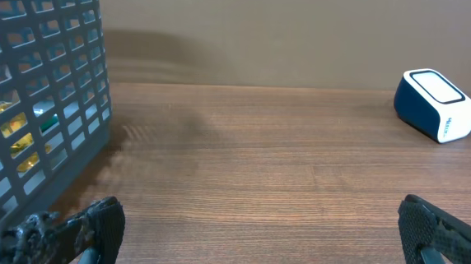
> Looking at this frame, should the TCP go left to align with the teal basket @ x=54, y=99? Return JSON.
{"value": true}
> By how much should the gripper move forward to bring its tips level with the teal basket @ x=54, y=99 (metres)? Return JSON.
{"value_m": 0.175}
